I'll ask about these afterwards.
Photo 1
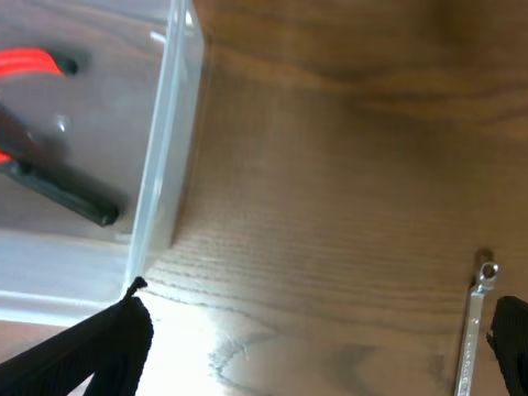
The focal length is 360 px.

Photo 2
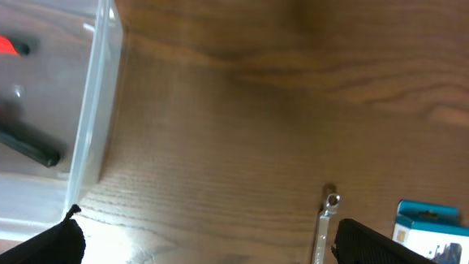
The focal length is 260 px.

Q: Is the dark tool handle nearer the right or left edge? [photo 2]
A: Left
